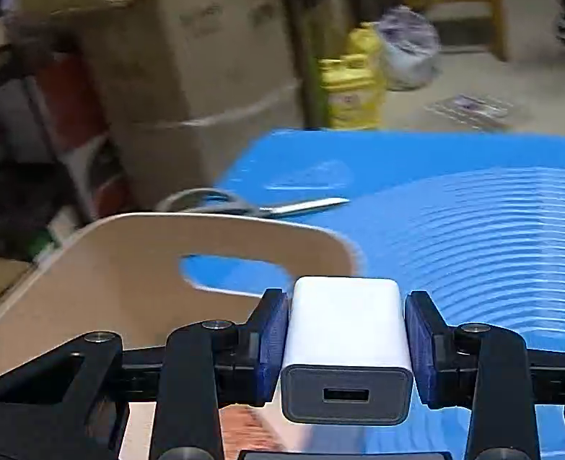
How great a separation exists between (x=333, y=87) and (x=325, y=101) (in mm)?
46

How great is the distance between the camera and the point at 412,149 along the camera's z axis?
1.857 ft

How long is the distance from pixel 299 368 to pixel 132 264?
0.900 ft

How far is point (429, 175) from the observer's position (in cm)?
52.1

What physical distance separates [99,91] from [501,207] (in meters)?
0.871

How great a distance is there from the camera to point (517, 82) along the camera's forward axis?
64.34 inches

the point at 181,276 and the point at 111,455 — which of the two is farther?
the point at 181,276

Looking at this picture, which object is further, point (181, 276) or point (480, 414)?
point (181, 276)

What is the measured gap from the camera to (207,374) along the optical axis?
0.275 feet

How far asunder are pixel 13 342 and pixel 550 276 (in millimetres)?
381

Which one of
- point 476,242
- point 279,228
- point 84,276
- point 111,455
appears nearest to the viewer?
point 111,455

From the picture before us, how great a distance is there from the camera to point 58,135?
1050mm

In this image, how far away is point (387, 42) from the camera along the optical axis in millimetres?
1694

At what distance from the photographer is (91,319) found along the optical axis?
1.170 feet

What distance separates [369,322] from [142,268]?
272mm

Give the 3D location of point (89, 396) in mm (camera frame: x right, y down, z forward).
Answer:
(-30, 26, 76)

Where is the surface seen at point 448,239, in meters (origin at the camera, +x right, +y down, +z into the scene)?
(0.139, 0.009, 0.438)

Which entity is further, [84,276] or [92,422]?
[84,276]

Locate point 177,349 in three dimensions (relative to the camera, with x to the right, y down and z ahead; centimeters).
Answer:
(-1.9, 2.1, 9.2)

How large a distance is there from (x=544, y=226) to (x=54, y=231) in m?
0.985

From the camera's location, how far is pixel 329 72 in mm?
1475

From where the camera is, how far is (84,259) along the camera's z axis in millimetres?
347

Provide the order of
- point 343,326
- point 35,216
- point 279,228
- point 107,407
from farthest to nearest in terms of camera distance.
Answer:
point 35,216
point 279,228
point 343,326
point 107,407
